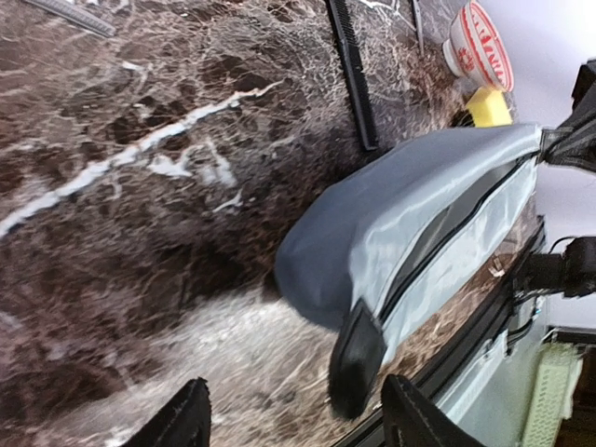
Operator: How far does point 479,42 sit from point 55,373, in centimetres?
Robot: 41.0 centimetres
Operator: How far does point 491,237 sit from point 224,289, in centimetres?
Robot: 14.6 centimetres
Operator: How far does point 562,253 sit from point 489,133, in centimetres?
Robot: 40.6 centimetres
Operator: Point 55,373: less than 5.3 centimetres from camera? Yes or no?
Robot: No
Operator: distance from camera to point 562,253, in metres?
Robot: 0.382 metres
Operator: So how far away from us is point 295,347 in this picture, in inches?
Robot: 6.9 inches
